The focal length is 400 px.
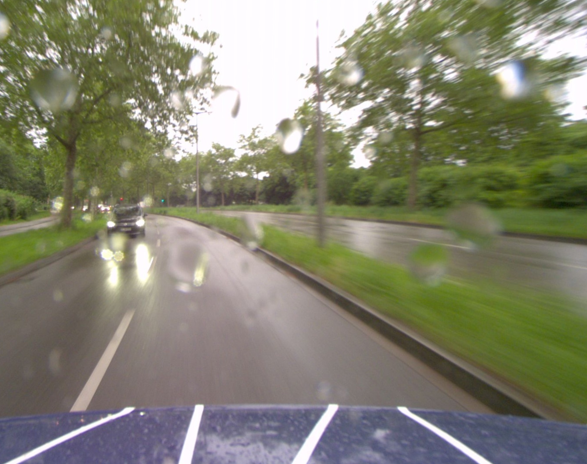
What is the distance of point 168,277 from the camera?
27.7ft

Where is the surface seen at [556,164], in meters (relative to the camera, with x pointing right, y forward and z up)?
(14.68, 27.42, 4.09)

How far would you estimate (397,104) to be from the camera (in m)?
23.1

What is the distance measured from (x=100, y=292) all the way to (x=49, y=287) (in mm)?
1448

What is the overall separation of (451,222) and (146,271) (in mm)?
13828

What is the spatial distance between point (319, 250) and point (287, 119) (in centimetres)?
3210

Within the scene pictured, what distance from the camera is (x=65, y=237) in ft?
53.3

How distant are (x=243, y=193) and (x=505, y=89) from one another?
6321 cm

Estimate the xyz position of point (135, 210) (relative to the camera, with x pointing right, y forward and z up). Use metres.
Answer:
(-8.15, 18.92, 1.04)

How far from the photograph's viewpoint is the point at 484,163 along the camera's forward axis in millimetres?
39921

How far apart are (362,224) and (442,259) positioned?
1176 centimetres

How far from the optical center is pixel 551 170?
27.3m

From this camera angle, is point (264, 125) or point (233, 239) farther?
point (264, 125)

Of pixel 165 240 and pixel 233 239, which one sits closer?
pixel 233 239

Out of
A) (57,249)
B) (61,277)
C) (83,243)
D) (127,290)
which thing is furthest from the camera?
(83,243)

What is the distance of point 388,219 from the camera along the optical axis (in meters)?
23.6

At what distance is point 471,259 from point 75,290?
8.96 m

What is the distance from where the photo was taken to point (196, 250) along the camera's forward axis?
13.0 m

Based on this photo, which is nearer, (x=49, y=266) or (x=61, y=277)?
(x=61, y=277)

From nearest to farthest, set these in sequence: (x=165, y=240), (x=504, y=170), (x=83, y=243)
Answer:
(x=83, y=243) → (x=165, y=240) → (x=504, y=170)

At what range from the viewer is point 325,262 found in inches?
328

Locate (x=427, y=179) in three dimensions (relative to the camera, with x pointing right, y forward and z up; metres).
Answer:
(10.38, 36.38, 4.50)

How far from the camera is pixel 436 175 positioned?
35947 mm
